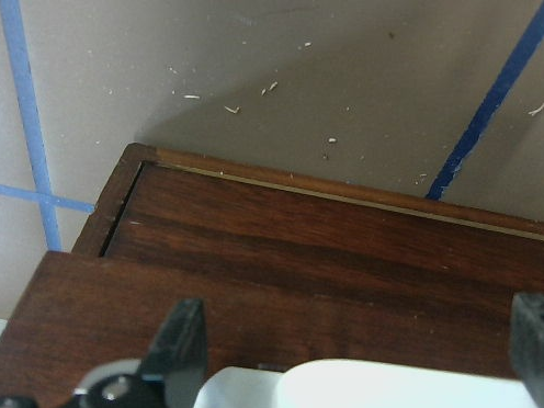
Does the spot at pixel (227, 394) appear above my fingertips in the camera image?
no
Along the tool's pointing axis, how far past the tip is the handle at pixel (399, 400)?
approximately 18mm
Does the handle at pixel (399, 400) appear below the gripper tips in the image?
yes
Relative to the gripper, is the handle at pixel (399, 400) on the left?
no
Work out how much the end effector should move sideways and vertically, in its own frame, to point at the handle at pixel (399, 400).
right by 17mm and down by 48mm
